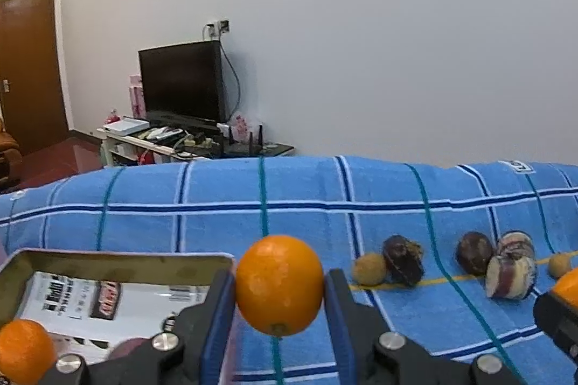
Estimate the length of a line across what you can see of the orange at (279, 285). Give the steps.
True span ≈ 3.8 cm
Opposite edges: (278, 234), (281, 336)
Apparent span = √((281 − 278)² + (336 − 234)²) = 102 px
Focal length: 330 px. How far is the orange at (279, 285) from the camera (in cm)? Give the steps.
Depth = focal length × true span ÷ apparent span = 330 × 3.8 ÷ 102 = 12.3 cm
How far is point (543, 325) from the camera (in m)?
0.109
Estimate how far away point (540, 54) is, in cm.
79.3
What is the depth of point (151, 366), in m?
0.066
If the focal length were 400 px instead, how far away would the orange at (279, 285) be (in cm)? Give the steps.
Depth = focal length × true span ÷ apparent span = 400 × 3.8 ÷ 102 = 14.9 cm
